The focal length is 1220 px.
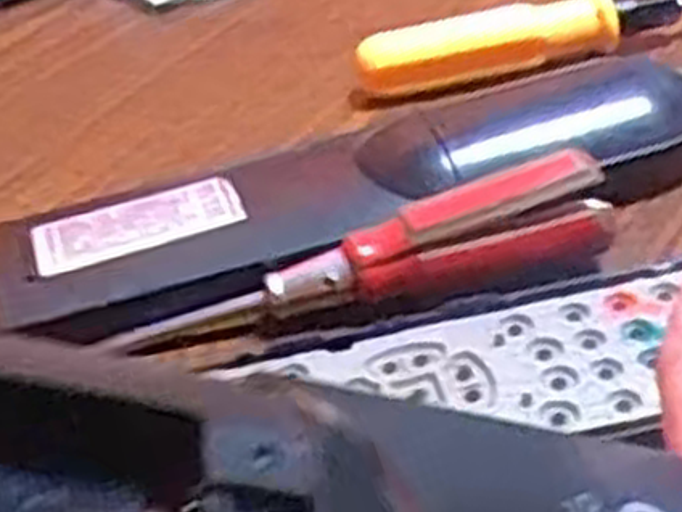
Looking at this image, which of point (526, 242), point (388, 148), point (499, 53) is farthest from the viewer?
point (499, 53)

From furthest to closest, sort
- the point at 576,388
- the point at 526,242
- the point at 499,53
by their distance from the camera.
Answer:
the point at 499,53 > the point at 526,242 > the point at 576,388

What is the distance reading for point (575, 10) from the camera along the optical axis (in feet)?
1.263

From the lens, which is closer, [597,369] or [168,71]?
[597,369]

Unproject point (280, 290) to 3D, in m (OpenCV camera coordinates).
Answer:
(-0.015, 0.008, 0.299)

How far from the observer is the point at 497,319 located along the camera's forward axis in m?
0.284

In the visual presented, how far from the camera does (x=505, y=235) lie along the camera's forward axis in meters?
0.295

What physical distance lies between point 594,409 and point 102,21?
0.915 ft

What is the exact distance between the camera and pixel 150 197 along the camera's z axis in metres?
0.329

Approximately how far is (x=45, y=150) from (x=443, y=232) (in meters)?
0.153

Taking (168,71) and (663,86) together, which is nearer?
(663,86)

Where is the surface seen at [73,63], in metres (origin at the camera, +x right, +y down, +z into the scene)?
(-0.097, -0.069, 0.437)

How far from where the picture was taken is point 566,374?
10.54 inches

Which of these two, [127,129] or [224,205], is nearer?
[224,205]

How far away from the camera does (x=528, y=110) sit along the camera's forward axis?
0.342 m

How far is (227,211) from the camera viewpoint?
1.053 ft

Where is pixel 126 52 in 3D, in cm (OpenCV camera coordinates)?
(-7.9, -7.5, 44.5)

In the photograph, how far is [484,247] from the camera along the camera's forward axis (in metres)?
0.294

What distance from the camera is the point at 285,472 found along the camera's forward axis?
4.73 inches

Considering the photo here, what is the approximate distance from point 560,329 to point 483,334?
0.018 metres

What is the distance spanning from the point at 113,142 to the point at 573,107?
0.478 ft

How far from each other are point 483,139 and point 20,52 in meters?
0.196
